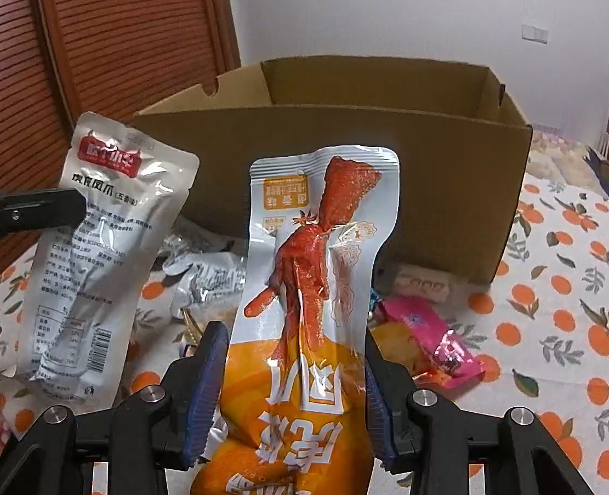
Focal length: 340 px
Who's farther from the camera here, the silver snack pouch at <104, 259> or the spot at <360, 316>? the silver snack pouch at <104, 259>
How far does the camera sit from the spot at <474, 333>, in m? approx. 0.199 m
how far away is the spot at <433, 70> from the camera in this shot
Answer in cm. approx. 34.2 cm
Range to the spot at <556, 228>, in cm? approx. 27.0 cm
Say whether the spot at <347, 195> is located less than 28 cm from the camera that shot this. yes
